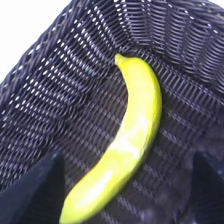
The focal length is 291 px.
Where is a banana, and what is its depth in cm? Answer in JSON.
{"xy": [129, 133], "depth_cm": 29.2}
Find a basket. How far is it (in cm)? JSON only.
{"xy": [209, 62], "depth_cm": 27.7}
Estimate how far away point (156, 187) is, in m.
0.29
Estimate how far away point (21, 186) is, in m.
0.09
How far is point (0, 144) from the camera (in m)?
0.28
